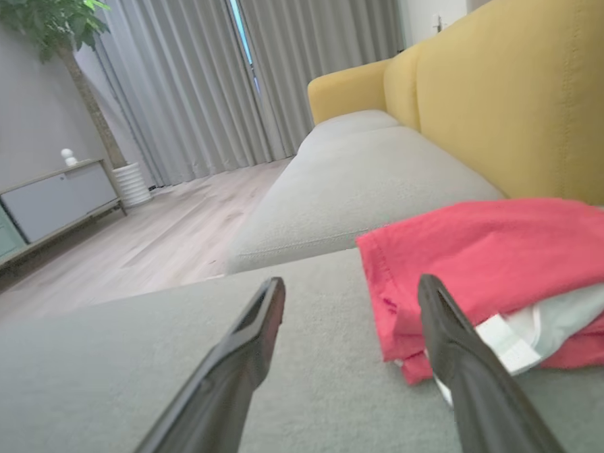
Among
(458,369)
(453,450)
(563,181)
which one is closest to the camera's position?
(458,369)

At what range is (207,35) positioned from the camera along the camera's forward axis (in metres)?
3.480

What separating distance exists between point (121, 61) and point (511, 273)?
429.3 centimetres

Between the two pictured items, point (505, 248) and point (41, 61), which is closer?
point (505, 248)

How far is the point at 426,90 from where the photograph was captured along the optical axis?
1.255 metres

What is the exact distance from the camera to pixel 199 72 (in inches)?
142.35

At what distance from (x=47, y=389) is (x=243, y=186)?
8.721 ft

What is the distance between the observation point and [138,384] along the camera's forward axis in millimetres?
277

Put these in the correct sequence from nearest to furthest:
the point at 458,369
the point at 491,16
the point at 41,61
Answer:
the point at 458,369 → the point at 491,16 → the point at 41,61

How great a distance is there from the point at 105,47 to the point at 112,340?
13.561ft

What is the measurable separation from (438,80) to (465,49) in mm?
281

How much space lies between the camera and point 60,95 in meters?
3.142

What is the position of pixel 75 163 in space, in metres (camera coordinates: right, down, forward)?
(-1.773, -0.492, 2.896)

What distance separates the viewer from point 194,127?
380.8cm

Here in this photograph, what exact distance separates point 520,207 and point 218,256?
4.713 feet

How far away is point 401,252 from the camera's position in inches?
10.28

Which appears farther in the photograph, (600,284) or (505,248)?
(505,248)

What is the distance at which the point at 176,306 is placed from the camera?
40.0 cm

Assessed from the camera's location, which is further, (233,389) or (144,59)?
(144,59)

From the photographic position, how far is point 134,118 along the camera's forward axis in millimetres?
3849

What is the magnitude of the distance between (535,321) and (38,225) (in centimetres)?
272.2

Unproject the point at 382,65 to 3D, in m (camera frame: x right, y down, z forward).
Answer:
(0.604, -1.197, 2.534)

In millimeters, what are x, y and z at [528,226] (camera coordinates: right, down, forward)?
(170, -1, 231)
